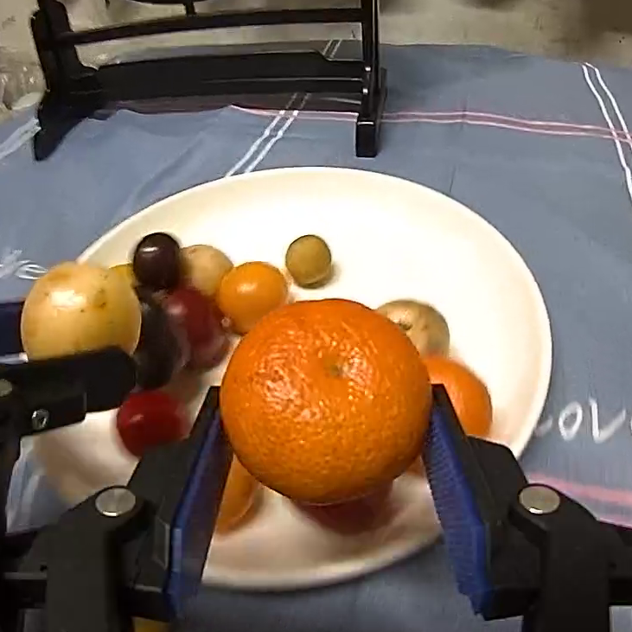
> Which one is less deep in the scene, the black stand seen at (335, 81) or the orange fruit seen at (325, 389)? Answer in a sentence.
For the black stand seen at (335, 81) versus the orange fruit seen at (325, 389), closer to the camera is the orange fruit.
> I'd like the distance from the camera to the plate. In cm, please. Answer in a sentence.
Seen from the camera, the plate lies at a depth of 30.8 centimetres.
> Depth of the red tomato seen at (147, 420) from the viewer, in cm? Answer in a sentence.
The red tomato seen at (147, 420) appears at a camera distance of 20.4 centimetres.
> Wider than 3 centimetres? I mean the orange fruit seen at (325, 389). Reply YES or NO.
YES
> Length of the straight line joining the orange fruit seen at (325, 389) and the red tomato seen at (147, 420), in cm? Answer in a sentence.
The distance of the orange fruit seen at (325, 389) from the red tomato seen at (147, 420) is about 13.7 centimetres.
